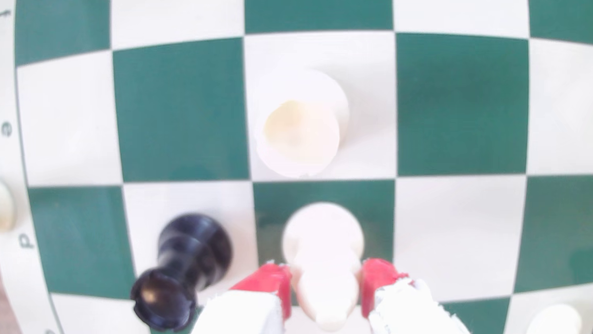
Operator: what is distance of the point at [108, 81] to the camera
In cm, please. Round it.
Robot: approximately 12cm
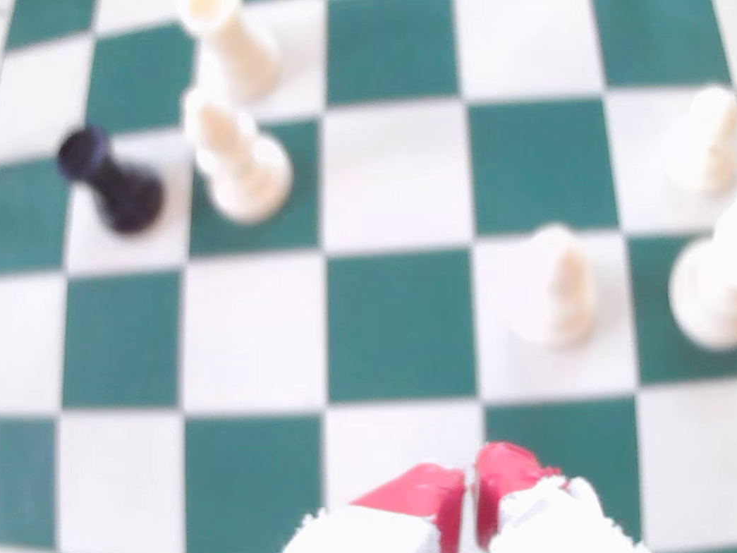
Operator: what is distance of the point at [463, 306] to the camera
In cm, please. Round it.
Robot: approximately 21cm
